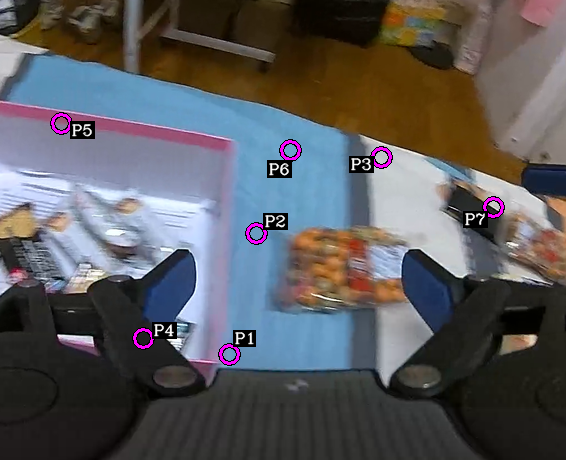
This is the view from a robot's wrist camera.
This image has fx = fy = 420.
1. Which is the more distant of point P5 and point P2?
Point P2
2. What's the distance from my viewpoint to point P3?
22.2 in
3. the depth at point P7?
21.9 in
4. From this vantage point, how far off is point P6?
20.9 in
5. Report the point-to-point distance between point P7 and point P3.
7.3 in
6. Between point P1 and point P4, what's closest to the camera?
Point P4
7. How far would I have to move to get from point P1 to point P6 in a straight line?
10.9 in
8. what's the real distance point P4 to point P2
14.9 in
